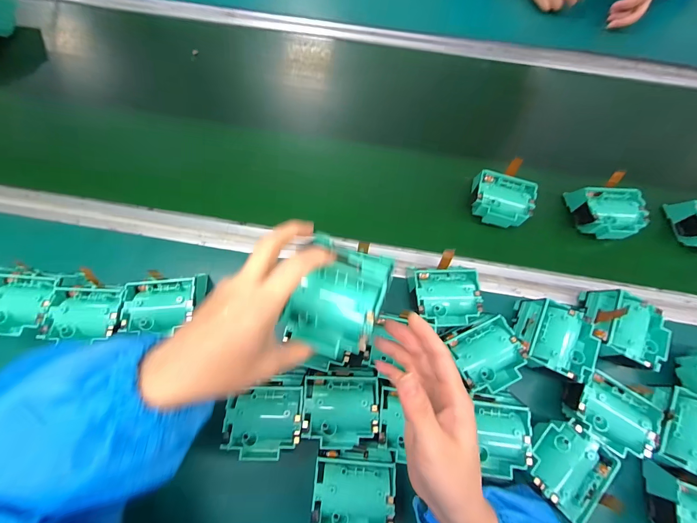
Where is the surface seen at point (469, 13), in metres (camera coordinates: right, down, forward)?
(0.268, -0.548, 0.681)

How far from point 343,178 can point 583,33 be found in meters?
0.587

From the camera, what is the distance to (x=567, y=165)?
0.695m

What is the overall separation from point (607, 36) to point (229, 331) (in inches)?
33.48

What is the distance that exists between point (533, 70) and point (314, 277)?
68.5 centimetres

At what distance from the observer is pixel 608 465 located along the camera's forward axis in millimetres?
298

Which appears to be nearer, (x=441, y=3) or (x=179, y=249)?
(x=179, y=249)

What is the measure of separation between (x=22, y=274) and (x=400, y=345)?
43.4cm

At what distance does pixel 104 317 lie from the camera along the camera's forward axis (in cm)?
33.0

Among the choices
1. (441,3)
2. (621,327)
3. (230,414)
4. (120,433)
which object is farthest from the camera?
(441,3)

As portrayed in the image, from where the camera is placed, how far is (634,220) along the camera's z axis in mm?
398

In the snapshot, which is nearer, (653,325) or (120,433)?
(120,433)

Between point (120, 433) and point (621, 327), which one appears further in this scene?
point (621, 327)

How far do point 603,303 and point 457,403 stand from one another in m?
0.275

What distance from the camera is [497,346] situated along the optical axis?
1.070ft

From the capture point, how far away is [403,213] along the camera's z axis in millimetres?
879

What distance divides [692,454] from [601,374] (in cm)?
9.1

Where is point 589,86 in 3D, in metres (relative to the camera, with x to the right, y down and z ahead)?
(0.476, -0.344, 0.609)

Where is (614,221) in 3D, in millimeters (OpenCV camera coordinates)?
(343, -52, 397)

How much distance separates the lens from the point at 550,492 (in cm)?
28.2

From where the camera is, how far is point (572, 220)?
0.438 m

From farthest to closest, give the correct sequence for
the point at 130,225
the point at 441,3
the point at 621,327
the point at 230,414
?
the point at 441,3 > the point at 130,225 > the point at 621,327 > the point at 230,414

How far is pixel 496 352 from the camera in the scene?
32.4cm
